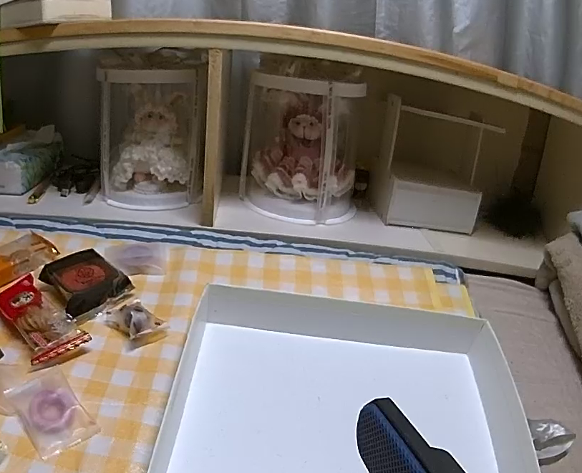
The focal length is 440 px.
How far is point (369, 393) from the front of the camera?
404 millimetres

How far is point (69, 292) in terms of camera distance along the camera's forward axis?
0.41 m

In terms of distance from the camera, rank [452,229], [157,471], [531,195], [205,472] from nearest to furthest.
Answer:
[157,471]
[205,472]
[452,229]
[531,195]

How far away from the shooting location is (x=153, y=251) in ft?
1.71

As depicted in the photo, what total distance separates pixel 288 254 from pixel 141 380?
26.0cm

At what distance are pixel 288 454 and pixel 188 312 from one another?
0.19m

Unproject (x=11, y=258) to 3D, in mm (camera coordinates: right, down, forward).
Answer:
(-317, 21, 434)

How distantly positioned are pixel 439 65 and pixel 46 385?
0.57 metres

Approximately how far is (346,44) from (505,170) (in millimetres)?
524

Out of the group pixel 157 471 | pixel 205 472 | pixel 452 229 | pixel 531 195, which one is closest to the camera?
pixel 157 471

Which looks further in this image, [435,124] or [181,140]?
[435,124]

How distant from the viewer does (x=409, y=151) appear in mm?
753

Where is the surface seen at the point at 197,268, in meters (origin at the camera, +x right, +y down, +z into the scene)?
(-0.109, 0.037, 0.512)

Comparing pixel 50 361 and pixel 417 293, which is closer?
pixel 50 361

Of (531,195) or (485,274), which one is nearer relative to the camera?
(485,274)

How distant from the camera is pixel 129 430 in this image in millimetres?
320

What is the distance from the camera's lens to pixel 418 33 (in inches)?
30.91

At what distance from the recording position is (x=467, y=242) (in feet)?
2.32

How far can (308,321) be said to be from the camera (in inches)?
17.73

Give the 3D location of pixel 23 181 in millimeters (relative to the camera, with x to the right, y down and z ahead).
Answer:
(-432, -99, 629)

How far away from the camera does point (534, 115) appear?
0.81 meters

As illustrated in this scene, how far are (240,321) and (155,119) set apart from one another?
0.35 m

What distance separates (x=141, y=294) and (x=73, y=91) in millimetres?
526
